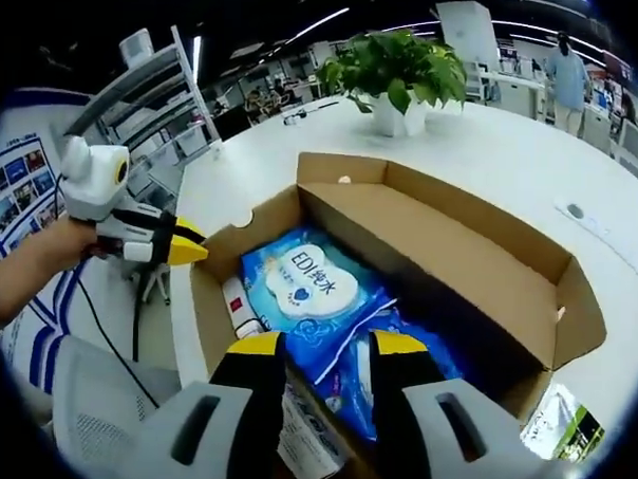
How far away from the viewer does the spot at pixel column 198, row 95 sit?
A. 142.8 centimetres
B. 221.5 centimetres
A.
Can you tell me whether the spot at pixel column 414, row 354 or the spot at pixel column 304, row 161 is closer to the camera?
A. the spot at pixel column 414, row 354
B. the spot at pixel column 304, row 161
A.
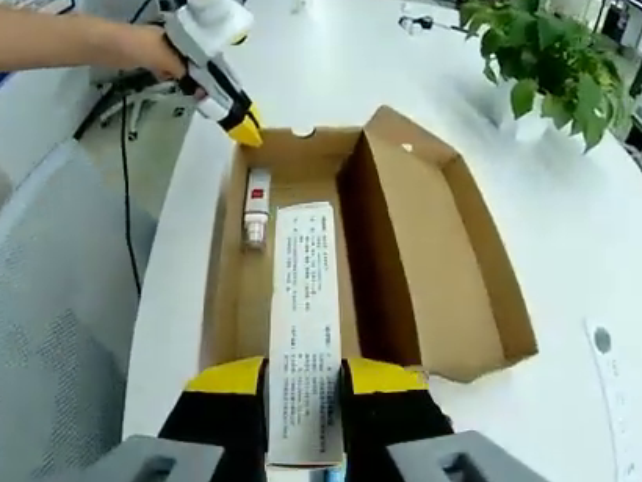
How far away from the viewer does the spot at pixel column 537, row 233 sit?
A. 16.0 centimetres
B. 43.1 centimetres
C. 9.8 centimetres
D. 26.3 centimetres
B.
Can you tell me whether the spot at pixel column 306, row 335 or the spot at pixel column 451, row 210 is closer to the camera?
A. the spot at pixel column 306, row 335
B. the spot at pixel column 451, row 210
A.
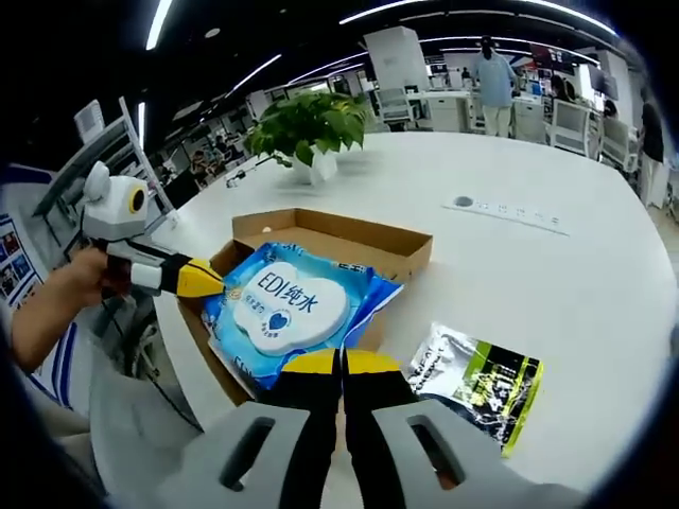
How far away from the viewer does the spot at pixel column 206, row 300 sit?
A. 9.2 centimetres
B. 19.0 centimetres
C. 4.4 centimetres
B.
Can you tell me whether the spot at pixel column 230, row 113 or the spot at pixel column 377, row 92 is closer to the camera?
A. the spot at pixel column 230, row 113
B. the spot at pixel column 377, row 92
B.
